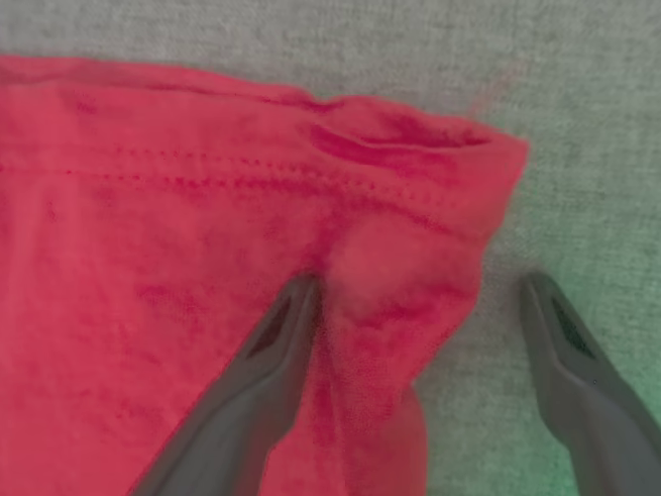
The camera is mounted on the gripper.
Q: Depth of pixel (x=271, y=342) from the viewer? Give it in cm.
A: 9.3 centimeters
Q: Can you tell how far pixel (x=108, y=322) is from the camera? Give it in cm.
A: 12.5 centimeters
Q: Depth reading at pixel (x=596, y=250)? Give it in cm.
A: 9.9 centimeters
